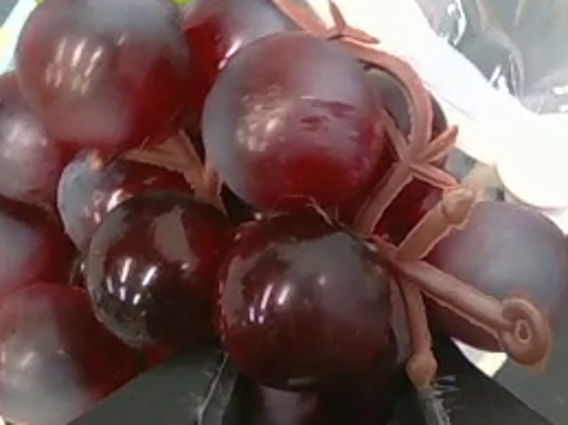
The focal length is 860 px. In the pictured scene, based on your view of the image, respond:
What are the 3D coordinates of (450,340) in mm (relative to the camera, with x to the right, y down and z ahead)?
(23, 17, 115)

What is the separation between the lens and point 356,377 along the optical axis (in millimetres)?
102

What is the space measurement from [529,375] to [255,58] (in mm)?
227

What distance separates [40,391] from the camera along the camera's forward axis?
0.376 ft

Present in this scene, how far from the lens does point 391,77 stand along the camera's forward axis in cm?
11.1

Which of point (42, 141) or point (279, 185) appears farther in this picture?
point (42, 141)

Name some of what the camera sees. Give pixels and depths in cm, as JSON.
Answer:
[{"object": "grapes", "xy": [262, 224], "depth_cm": 10.2}]

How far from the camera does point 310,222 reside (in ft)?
0.331

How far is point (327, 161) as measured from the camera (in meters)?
0.099

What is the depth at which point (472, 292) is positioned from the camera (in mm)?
109

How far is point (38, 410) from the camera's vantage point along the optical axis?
0.116 metres

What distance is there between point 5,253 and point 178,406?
0.153ft

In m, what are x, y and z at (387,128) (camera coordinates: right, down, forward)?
(0.013, -0.011, 0.107)

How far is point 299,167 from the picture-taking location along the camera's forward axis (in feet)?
0.322

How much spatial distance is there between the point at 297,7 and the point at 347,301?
0.041 meters

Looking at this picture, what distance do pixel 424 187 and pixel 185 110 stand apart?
33mm
